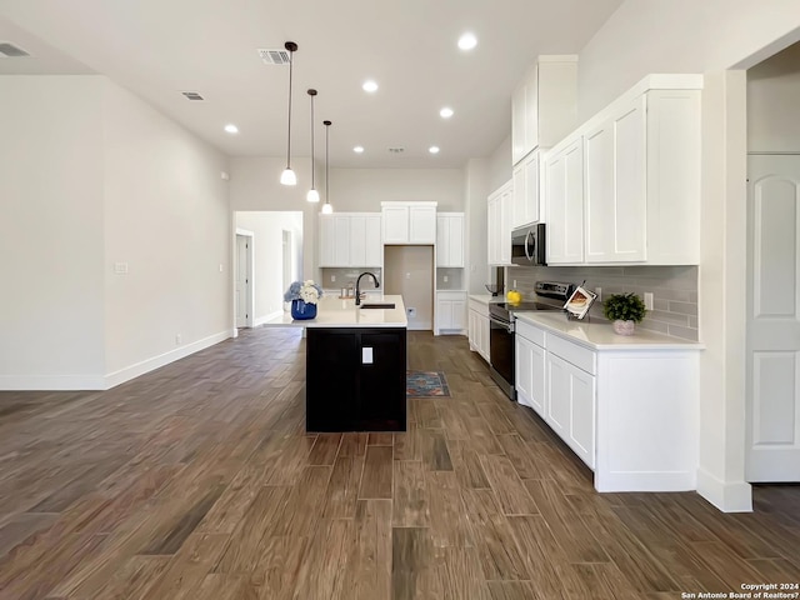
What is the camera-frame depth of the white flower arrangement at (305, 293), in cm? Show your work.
Edge pixels: (284, 292), (322, 293)
Actual size across the line of sight ≈ 30.3 cm
Apparent size = √((322 − 284)² + (293 − 292)²) = 38 px
Focal length ≈ 390 px
Distance from the camera = focal length × actual size / apparent size = 390 × 30.3 / 38 = 311.0 cm
